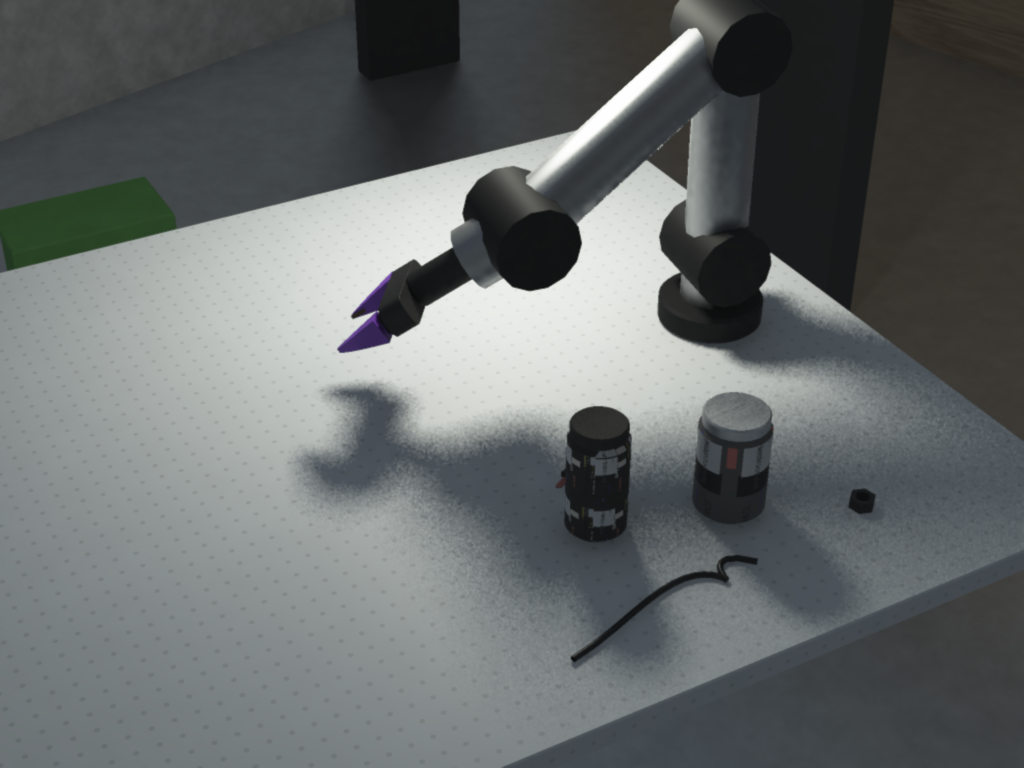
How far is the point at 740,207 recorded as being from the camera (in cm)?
199.5

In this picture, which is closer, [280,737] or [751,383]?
[280,737]

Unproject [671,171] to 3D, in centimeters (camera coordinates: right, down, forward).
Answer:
(42.3, -56.4, 442.0)

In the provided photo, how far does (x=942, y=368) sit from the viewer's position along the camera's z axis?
3661mm

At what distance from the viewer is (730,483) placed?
1.743m

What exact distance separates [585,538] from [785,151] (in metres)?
2.158

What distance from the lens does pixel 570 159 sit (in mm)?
1831

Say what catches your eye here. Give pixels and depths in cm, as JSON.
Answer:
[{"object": "jar", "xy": [597, 474], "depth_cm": 169.6}]

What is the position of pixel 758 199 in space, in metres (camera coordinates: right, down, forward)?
(0.573, -0.429, 3.870)

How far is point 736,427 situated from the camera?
5.620 feet

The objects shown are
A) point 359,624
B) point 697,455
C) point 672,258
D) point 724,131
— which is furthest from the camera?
point 672,258

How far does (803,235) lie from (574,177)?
79.38 inches

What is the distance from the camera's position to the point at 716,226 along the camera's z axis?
6.566ft

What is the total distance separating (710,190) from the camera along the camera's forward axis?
1975 millimetres

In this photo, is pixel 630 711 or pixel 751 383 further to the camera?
pixel 751 383

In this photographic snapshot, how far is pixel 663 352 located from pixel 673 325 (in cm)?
4.4

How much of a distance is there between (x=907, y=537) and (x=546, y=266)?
484 millimetres

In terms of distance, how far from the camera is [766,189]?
12.566 feet
